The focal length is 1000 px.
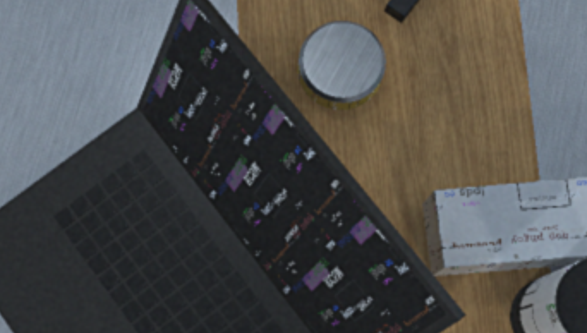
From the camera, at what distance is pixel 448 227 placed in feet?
3.014

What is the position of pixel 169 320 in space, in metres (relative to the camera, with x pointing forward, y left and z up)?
(0.947, 0.119, -0.147)

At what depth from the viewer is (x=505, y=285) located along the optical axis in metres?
0.978

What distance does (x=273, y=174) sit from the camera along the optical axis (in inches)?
33.80

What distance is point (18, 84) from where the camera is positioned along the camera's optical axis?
3.309 feet

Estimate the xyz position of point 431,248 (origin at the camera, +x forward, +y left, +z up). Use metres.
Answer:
(0.964, -0.130, -0.077)

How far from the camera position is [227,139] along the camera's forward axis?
889 mm

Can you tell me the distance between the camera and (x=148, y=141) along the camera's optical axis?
0.986m

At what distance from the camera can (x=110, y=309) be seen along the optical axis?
94.8 cm

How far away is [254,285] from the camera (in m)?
0.957

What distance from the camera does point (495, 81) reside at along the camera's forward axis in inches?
40.27
